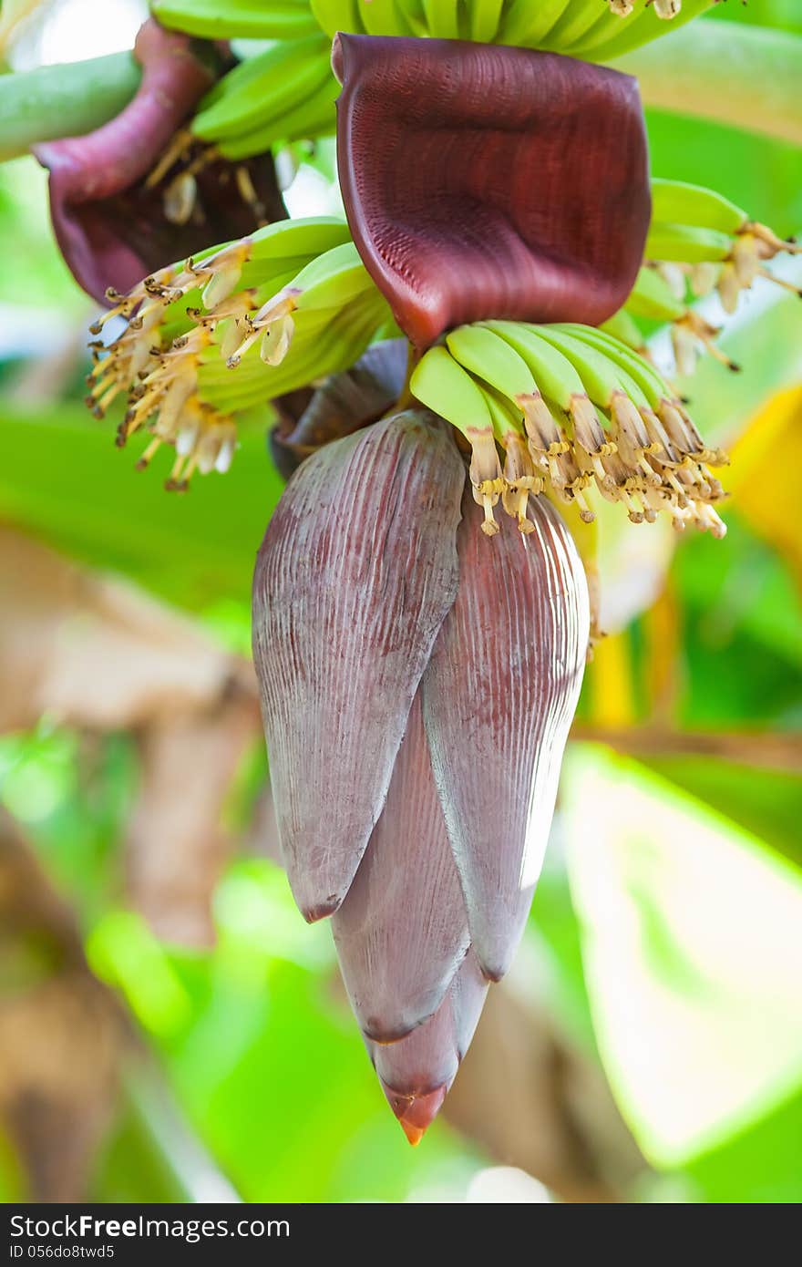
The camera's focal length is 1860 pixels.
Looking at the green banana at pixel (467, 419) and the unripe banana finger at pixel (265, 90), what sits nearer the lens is the green banana.
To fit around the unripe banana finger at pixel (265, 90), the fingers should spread 2.3 cm.
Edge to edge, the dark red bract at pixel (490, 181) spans 10.7 cm.
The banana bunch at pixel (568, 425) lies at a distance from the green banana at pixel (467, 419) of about 4.1 cm.
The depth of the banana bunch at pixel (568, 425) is 61.3 cm.
